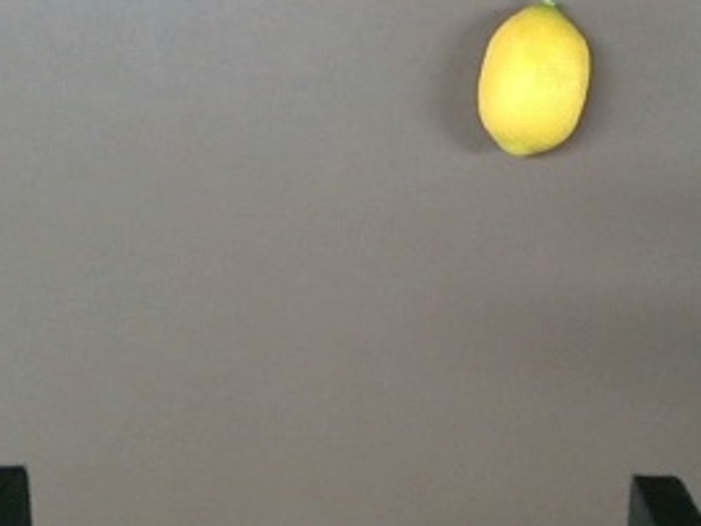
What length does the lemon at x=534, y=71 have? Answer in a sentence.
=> The longest visible dimension of the lemon at x=534, y=71 is 8.6 cm.
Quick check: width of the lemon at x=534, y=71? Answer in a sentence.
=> The real-world width of the lemon at x=534, y=71 is close to 6.1 cm.
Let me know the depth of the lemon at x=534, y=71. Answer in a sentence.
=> The lemon at x=534, y=71 appears at a camera distance of 57.0 cm.
